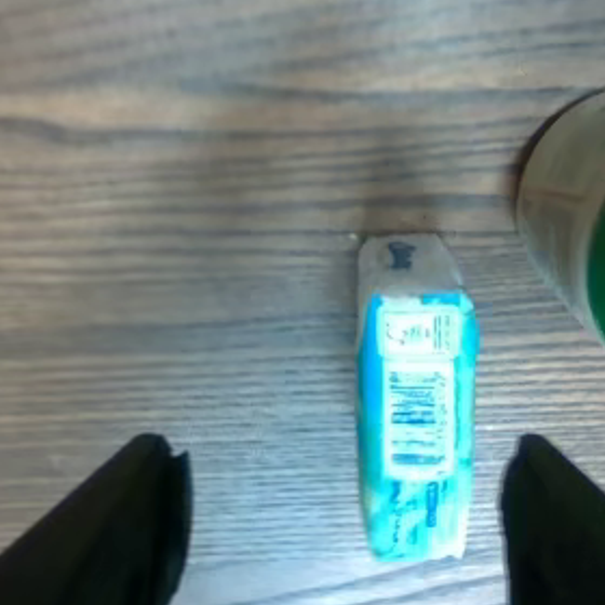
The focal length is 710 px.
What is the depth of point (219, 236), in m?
0.213
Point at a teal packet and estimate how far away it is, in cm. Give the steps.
Pixel: (418, 329)
Edges: (359, 397), (472, 397)
Size in the image = 472 − 359 = 113 px
Physical size ≈ 2.7 cm
Depth = focal length × physical size / size in the image = 710 × 2.7 / 113 = 17.0 cm
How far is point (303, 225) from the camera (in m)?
0.212
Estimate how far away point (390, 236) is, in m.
0.209
